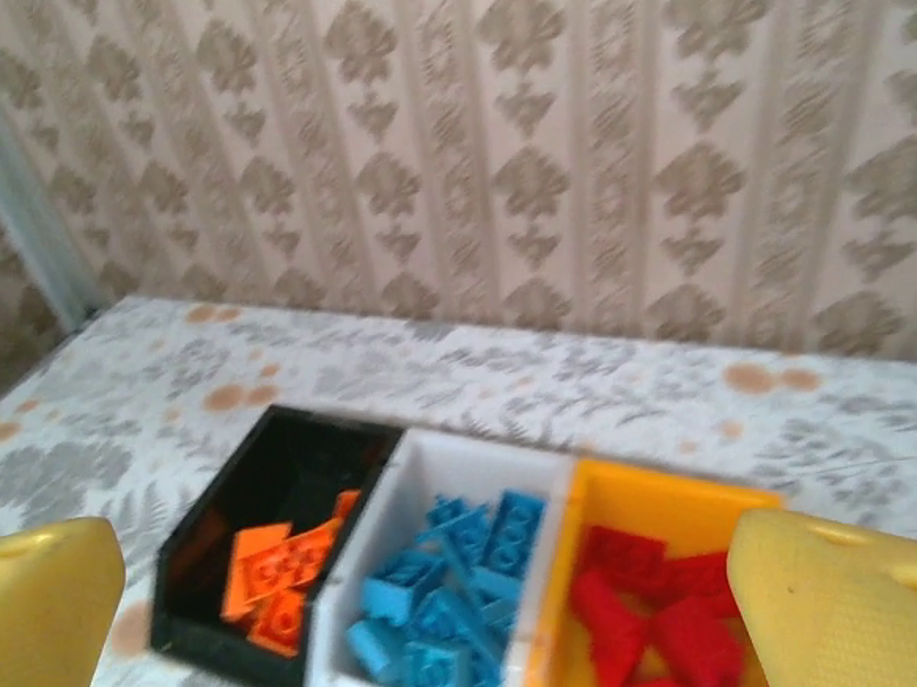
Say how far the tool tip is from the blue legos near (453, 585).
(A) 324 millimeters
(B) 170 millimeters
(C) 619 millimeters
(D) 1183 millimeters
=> (A) 324 millimeters
